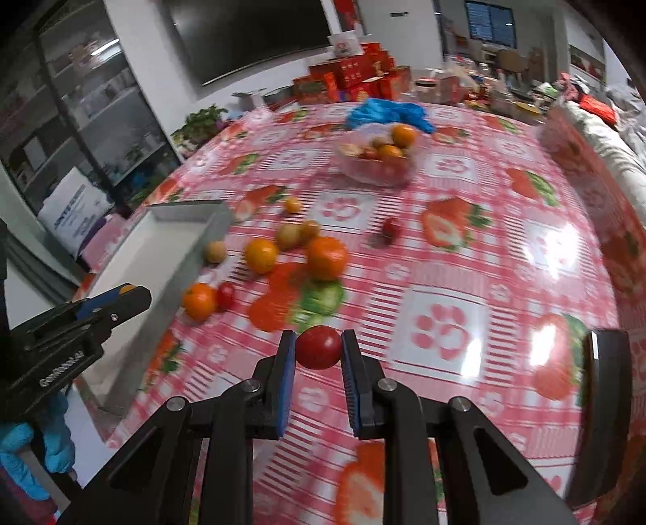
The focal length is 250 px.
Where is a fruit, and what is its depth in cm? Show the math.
Location: (261, 252)
Endpoints: (255, 272), (265, 239)
Size in the image = √((265 - 255)² + (272 - 239)²) = 34 px
Real size ≈ 3.3 cm
Distance from the camera = focal length × real size / size in the image = 250 × 3.3 / 34 = 24.3 cm
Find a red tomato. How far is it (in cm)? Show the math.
Location: (319, 347)
Endpoints: (318, 325), (318, 369)
Size in the image = 369 - 325 = 44 px
Real size ≈ 2.1 cm
Distance from the camera = focal length × real size / size in the image = 250 × 2.1 / 44 = 11.9 cm
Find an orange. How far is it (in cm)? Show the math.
Location: (328, 256)
Endpoints: (327, 237), (327, 280)
Size in the image = 280 - 237 = 43 px
Real size ≈ 3.7 cm
Distance from the camera = focal length × real size / size in the image = 250 × 3.7 / 43 = 21.5 cm
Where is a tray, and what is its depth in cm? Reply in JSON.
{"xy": [160, 257], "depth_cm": 31.9}
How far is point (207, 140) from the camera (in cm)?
150.0
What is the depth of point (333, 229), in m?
0.263
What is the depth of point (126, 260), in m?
0.348
